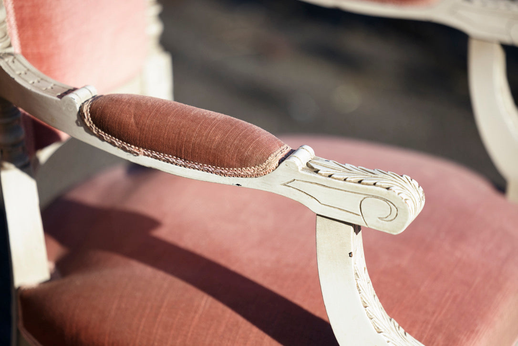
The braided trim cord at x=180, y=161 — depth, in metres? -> Roughly 0.738 metres.
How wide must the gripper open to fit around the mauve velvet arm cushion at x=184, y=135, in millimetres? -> Roughly 57 millimetres.
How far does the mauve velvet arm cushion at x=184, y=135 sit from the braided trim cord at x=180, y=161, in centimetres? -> Roughly 2.7 centimetres.
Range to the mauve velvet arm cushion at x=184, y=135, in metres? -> Roughly 0.725 metres.
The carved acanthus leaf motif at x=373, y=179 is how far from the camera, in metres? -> Roughly 0.674 metres.
